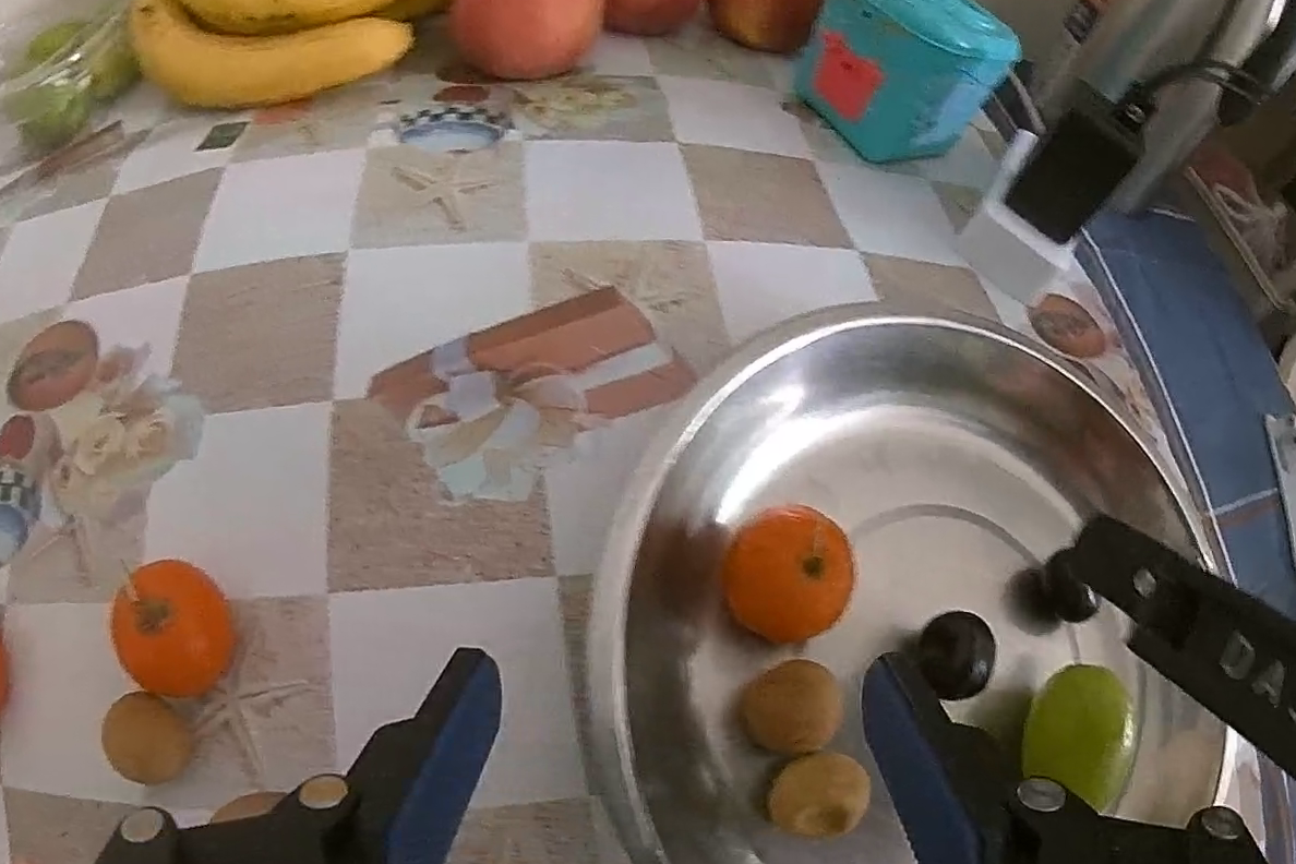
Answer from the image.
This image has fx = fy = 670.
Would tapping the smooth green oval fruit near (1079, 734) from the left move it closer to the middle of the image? no
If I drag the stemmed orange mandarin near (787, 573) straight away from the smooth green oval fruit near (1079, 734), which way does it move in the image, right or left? left
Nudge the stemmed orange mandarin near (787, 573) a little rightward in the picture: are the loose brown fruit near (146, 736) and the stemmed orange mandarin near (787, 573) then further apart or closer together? further apart
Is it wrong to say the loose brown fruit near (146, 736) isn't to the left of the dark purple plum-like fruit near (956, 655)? yes
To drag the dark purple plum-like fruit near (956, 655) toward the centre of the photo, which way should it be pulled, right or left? left
